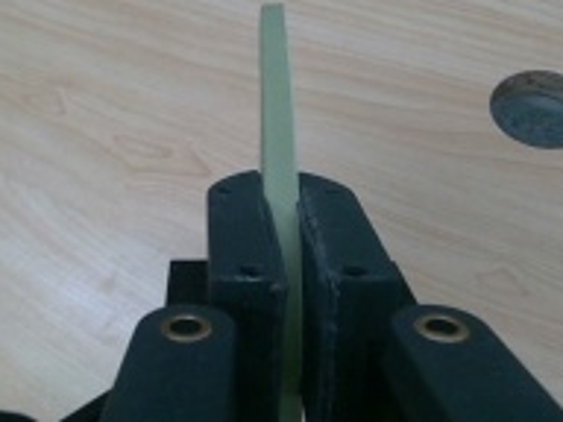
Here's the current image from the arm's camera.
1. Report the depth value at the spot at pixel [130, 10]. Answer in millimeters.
approximately 391 mm
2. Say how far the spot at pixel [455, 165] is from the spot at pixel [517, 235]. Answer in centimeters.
approximately 4.4 cm
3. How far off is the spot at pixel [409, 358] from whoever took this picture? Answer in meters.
approximately 0.070 m
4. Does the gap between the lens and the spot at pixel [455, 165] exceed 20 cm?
yes
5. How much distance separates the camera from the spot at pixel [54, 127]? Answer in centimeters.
approximately 34.8 cm
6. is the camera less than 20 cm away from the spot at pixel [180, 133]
no
